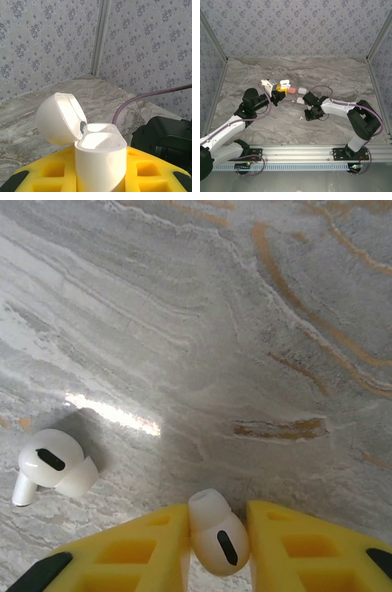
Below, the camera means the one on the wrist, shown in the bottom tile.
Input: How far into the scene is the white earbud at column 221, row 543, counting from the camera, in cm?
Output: 8.2 centimeters
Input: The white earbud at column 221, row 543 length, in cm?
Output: 2.3 centimeters
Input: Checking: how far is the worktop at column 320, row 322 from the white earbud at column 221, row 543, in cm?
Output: 6.1 centimeters
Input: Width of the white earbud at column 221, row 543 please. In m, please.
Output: 0.014 meters
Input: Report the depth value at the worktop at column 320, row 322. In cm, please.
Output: 7.6 centimeters
